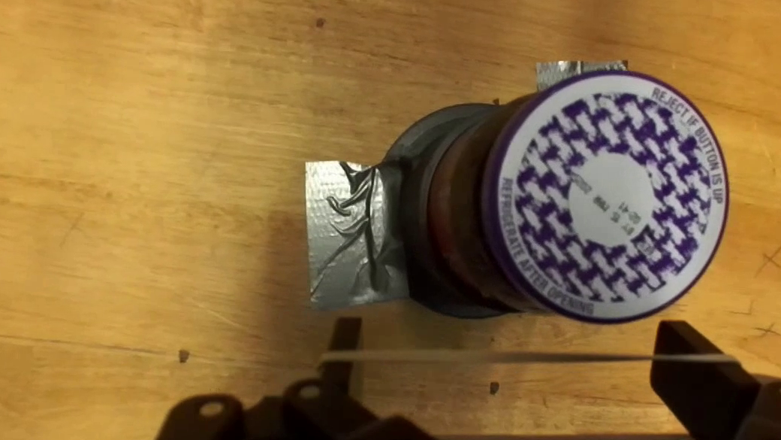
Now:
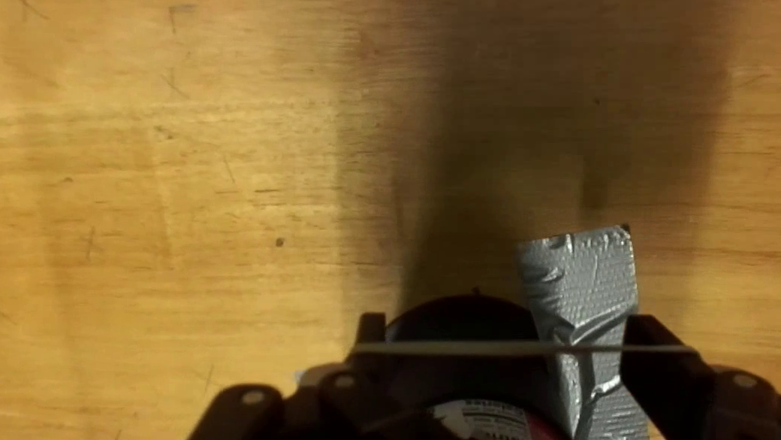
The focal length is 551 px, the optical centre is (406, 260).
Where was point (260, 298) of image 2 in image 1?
[288, 77]
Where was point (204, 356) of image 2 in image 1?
[210, 135]
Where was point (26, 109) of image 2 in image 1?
out of view
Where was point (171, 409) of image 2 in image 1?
[155, 194]
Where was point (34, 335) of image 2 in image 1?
[12, 79]
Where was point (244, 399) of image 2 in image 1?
on the gripper
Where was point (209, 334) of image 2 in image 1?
[223, 109]
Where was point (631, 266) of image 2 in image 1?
hidden
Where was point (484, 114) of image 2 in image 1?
out of view
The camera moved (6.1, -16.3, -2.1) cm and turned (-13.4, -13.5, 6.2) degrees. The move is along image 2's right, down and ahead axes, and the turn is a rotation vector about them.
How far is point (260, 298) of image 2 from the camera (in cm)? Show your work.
Match in image 1: (288, 77)
Lens distortion: small
Without the rotation = (288, 77) rotated by (13.4, 13.5, -6.2) degrees = (386, -65)
Shift in y = -65 - 298 = -363 px
Pixels from centre = -65 - 260 = -325 px
Depth = (focal length * move down - pixels from centre * move ahead) / shift = (551 * (-16.3) - (-325) * (-2.1)) / (-363) = (-8981.3 - 682.5) / (-363) = -9663.8 / (-363) = 26.6 cm
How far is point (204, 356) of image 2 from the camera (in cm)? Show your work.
Match in image 1: (210, 135)
Lens distortion: small
Without the rotation = (210, 135) rotated by (13.4, 13.5, -6.2) degrees = (319, 17)
Shift in y = 17 - 356 = -339 px
Pixels from centre = 17 - 260 = -243 px
Depth = (focal length * move down - pixels from centre * move ahead) / shift = (551 * (-16.3) - (-243) * (-2.1)) / (-339) = (-8981.3 - 510.3) / (-339) = -9491.6 / (-339) = 28.0 cm
